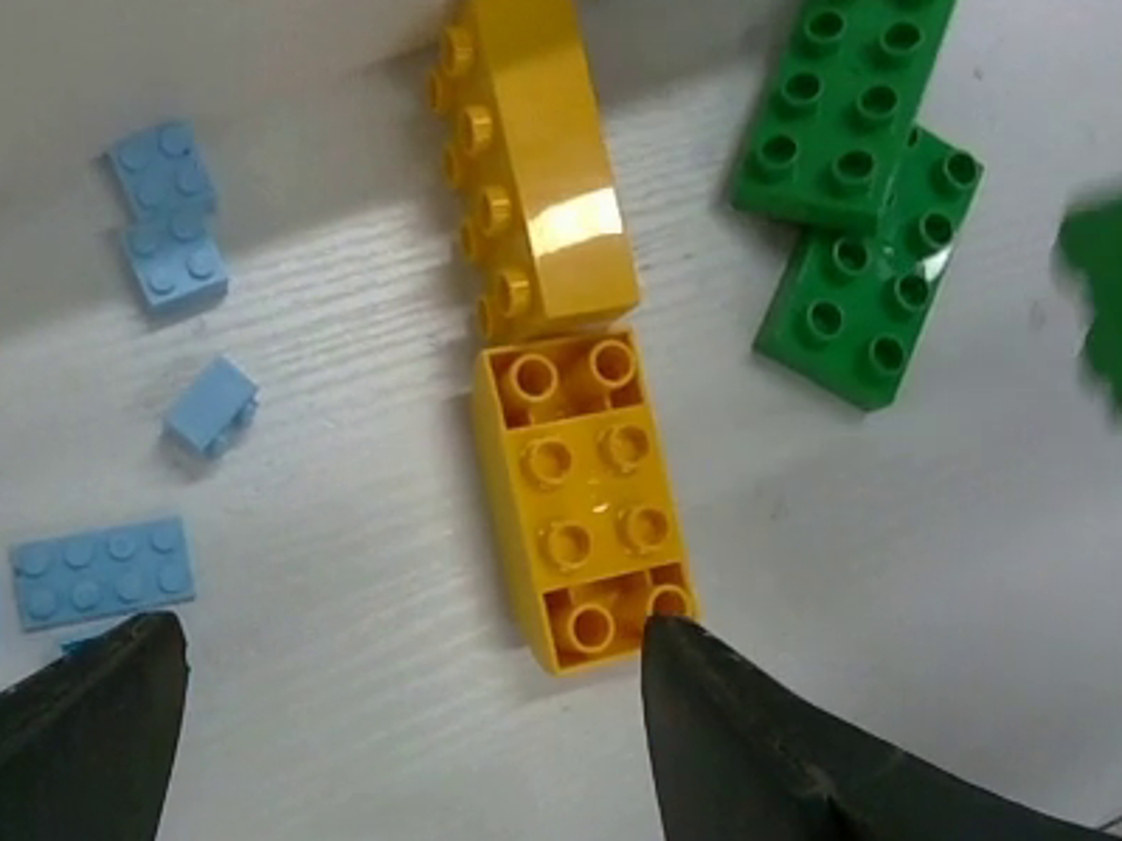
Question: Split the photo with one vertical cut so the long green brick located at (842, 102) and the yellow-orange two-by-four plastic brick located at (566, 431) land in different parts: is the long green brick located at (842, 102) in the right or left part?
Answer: Right

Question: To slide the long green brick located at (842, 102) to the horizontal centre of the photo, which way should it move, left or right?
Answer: Left

